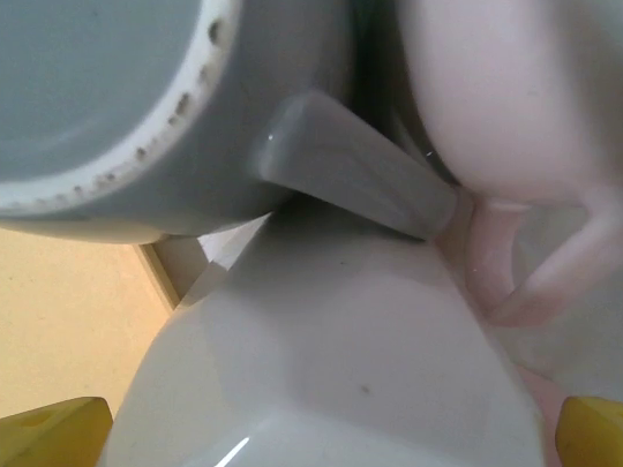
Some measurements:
the grey mug at (x=81, y=72) z-depth: 4.7 centimetres
the white mug at (x=333, y=349) z-depth: 5.7 centimetres
the point at (x=282, y=466) z-depth: 4.6 centimetres
